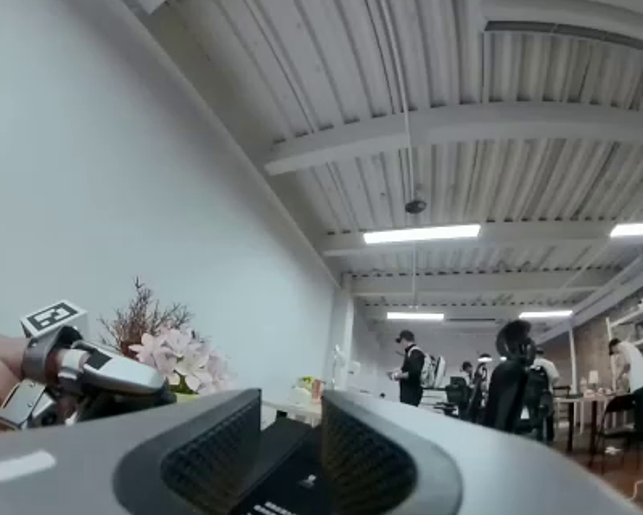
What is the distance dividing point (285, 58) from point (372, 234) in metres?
1.819

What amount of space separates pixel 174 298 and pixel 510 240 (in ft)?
12.199

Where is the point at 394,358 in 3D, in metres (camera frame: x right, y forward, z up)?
(1.409, 4.318, -1.874)

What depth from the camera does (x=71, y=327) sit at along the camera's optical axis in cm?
16.3

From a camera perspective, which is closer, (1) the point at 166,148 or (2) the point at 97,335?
(2) the point at 97,335

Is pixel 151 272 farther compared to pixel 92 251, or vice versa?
pixel 151 272

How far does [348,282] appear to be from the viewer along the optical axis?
171.26 inches

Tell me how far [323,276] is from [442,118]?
2.677 metres

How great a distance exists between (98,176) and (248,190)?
1.356 meters

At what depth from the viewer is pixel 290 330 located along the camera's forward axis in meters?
2.860

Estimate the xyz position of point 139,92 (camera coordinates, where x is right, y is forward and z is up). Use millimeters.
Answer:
(-1169, 1174, 1126)

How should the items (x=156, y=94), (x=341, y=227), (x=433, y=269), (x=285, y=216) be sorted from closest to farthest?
(x=156, y=94)
(x=285, y=216)
(x=341, y=227)
(x=433, y=269)

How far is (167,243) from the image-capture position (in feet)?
4.705

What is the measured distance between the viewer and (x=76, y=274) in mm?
887

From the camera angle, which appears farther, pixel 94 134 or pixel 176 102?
pixel 176 102

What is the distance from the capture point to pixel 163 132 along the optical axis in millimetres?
1375

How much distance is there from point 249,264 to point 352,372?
2895 mm

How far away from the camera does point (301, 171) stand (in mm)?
2675

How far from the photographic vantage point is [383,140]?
1904 mm

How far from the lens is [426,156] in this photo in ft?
7.510

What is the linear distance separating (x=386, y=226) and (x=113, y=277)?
10.441ft

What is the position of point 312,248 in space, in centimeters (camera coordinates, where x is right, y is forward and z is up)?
(-12.0, 334.6, 12.3)

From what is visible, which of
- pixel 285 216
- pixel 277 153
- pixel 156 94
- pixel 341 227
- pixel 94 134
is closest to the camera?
pixel 94 134
